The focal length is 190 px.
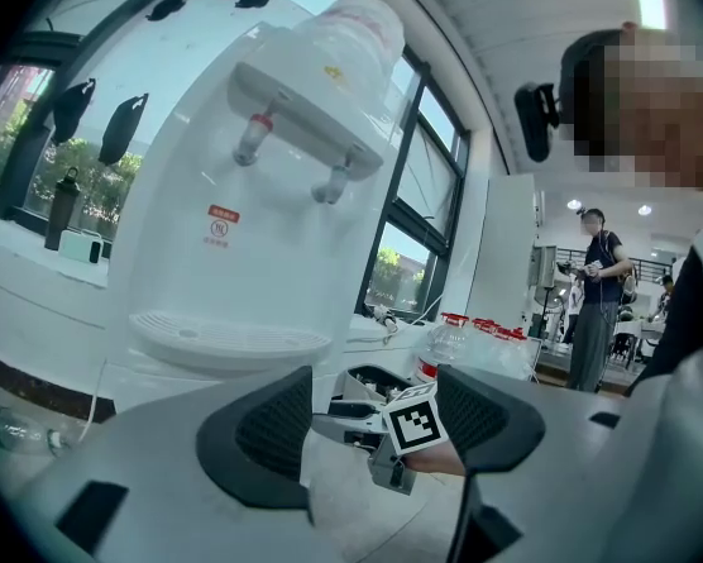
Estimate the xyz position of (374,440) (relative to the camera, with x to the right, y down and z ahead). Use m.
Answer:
(0.026, 0.215, 0.213)

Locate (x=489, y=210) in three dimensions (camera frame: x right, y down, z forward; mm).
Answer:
(1197, -624, 1349)

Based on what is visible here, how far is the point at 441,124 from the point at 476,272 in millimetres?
1503

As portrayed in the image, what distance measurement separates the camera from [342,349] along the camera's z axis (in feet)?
0.941

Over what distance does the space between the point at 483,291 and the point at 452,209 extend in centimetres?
82.7

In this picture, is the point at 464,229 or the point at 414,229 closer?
the point at 414,229

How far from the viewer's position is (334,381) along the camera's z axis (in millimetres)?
288

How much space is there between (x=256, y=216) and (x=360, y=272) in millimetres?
161

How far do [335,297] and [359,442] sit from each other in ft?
0.679

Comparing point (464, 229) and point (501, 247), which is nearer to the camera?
point (501, 247)

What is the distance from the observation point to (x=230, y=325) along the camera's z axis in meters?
0.207

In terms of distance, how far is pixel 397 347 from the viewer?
0.868 meters

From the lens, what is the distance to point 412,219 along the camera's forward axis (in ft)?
4.039

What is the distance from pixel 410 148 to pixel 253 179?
1343 mm

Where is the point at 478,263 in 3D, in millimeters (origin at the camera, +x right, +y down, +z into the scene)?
(1042, -144, 1364)

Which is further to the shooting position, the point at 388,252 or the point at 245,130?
the point at 388,252

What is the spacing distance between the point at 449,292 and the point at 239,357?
1640mm

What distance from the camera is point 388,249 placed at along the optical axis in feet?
4.092

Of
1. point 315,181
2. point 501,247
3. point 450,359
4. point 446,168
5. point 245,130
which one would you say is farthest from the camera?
point 446,168

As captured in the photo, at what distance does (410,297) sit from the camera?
1.519 m

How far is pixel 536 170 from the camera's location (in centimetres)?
181.6

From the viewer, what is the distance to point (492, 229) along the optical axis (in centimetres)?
131.3

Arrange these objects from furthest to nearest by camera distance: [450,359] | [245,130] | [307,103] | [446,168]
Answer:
[446,168] > [450,359] > [307,103] > [245,130]
